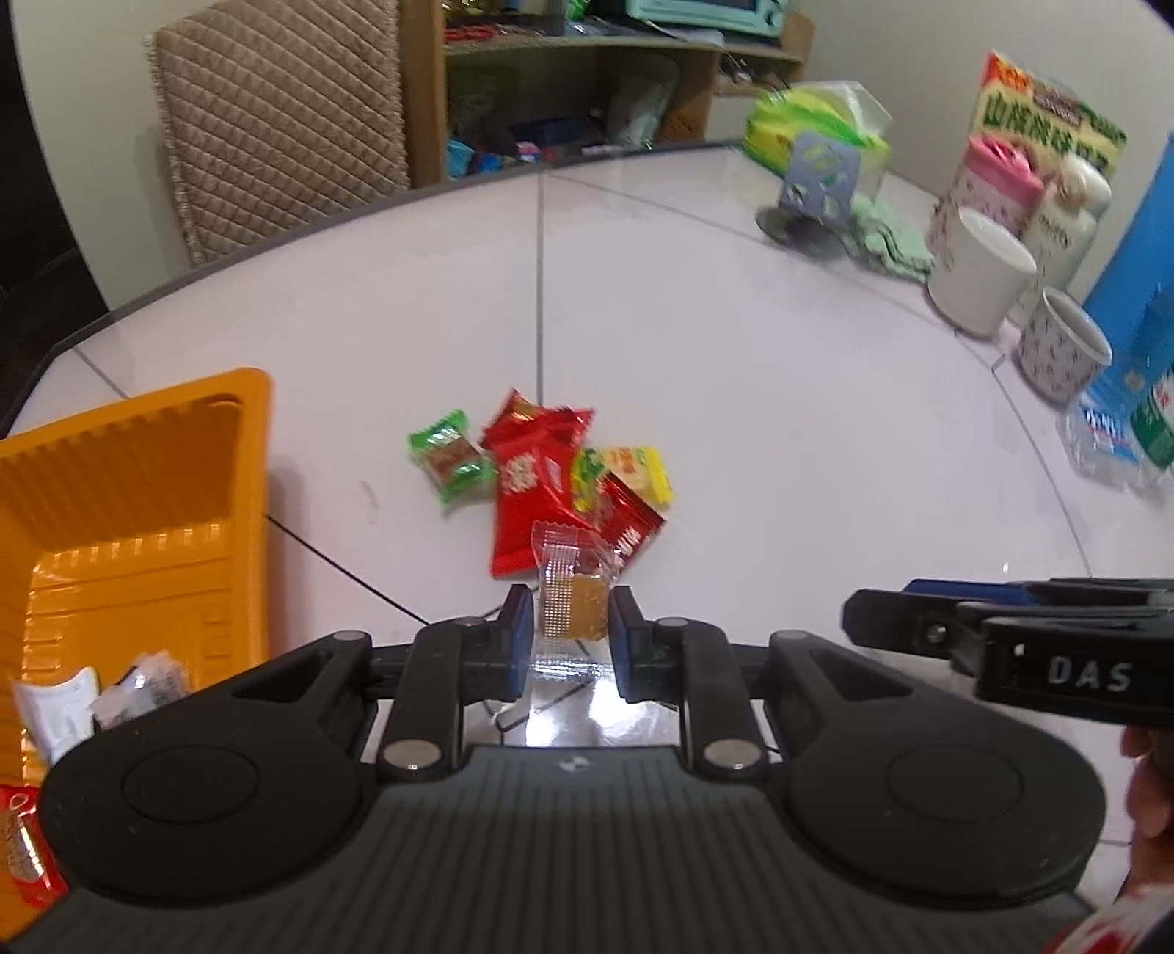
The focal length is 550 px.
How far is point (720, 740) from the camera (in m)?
0.063
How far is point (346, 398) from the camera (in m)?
0.276
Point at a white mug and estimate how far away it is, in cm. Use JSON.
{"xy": [984, 266], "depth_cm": 32.1}
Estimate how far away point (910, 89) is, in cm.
78.9
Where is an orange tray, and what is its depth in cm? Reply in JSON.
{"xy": [132, 508], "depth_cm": 19.9}
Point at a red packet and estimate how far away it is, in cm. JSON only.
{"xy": [629, 521], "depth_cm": 23.1}
